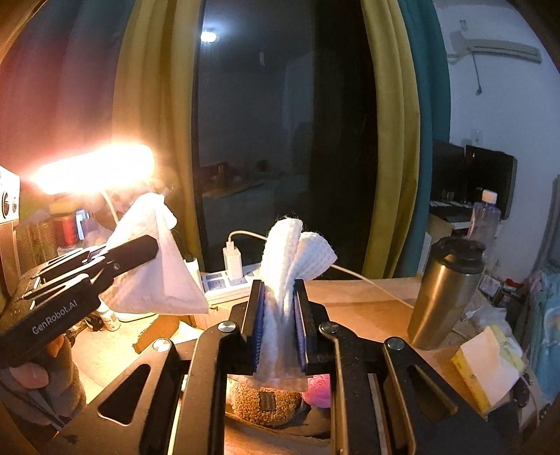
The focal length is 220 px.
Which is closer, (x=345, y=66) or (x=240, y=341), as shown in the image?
(x=240, y=341)

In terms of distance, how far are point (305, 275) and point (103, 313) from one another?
358 mm

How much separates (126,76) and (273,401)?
686 millimetres

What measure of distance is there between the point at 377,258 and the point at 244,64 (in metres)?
0.91

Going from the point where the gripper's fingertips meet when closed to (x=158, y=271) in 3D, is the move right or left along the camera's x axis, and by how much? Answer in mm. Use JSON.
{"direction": "left", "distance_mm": 88}

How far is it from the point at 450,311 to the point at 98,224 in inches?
24.11

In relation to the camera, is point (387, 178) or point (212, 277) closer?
point (212, 277)

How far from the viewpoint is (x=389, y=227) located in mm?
772

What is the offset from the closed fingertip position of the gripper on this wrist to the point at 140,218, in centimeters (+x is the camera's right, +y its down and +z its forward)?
(-10.7, -4.4, 1.3)

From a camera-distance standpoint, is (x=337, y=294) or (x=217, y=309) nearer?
(x=217, y=309)

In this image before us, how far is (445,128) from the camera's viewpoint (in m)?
0.94

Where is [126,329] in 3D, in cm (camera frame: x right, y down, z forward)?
(-27.0, 18.0, 28.6)

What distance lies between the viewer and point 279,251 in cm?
12.0

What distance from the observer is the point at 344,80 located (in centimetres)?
68.8

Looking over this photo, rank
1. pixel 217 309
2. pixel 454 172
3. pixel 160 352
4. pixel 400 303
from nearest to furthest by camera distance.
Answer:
pixel 160 352 < pixel 217 309 < pixel 400 303 < pixel 454 172

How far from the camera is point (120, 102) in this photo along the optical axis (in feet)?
1.21

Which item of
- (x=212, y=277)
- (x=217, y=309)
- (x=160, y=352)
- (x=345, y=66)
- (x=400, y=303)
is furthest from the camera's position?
(x=345, y=66)

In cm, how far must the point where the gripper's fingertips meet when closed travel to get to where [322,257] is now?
3.3

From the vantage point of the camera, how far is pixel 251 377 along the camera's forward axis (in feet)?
0.27

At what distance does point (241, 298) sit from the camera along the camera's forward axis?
0.40 metres

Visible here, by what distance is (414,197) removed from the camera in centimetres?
74.1

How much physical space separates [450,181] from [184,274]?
154.7 centimetres

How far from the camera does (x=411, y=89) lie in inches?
23.18

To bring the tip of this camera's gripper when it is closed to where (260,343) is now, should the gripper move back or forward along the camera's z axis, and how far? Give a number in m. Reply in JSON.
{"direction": "back", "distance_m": 0.046}

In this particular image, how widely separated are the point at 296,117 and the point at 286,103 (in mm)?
64

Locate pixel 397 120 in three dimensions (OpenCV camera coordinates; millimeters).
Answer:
(441, -396, 624)

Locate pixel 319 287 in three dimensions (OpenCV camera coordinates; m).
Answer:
(0.087, 0.120, 0.428)
